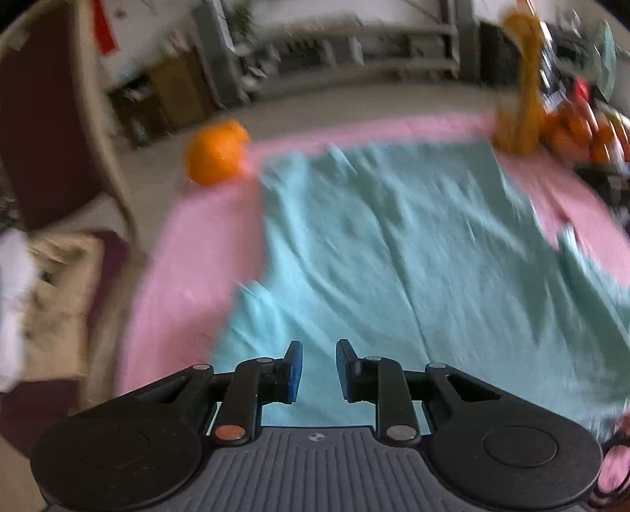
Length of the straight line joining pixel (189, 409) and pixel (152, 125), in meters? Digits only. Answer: 2.499
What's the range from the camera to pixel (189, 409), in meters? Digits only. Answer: 0.067
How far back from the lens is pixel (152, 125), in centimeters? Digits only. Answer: 182.3
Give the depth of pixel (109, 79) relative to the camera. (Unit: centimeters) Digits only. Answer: 164.1
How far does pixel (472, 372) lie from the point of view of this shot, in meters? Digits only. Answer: 0.207
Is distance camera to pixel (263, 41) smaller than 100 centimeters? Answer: No.
